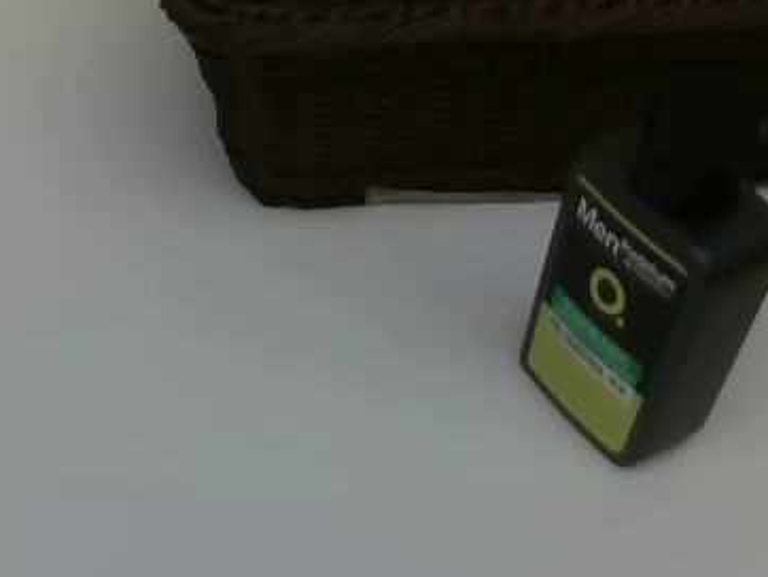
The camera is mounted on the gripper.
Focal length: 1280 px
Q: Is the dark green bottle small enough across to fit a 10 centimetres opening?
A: Yep
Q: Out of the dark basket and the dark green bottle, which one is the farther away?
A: The dark basket
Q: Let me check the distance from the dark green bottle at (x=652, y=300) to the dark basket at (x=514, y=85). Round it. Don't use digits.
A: Twelve centimetres
